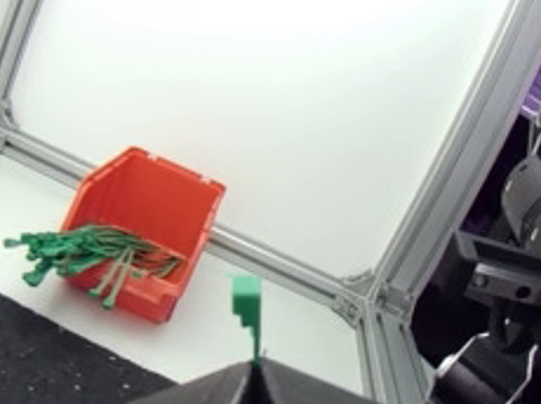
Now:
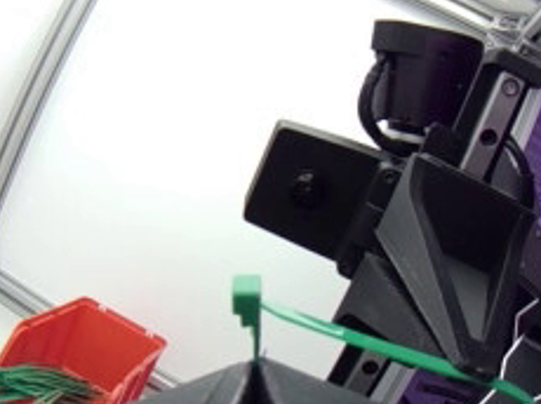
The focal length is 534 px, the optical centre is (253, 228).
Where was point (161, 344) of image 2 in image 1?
[219, 190]
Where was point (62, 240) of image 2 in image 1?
[92, 93]
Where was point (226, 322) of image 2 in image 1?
[277, 165]
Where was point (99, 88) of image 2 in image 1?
out of view
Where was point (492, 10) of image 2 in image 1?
out of view
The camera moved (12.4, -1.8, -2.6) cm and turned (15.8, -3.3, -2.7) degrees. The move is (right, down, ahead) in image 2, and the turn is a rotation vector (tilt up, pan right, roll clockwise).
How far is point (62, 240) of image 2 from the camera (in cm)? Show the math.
Match in image 1: (92, 93)
Lens distortion: too large to triangulate
Estimated depth ≈ 87.7 cm
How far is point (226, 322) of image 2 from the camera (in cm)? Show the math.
Match in image 1: (277, 165)
Lens distortion: small
Corrected for the turn = (277, 165) rotated by (-15.8, 3.3, 2.7) degrees = (308, 315)
Disparity in x = 308 − 226 = 82 px
Pixels from centre = 308 − 253 = 55 px
Depth = (focal length × move right − pixels from centre × move ahead) / disparity = (534 × 12.4 − 55 × (-2.6)) / 82 = (6621.6 − (-143)) / 82 = 6764.6 / 82 = 82.5 cm
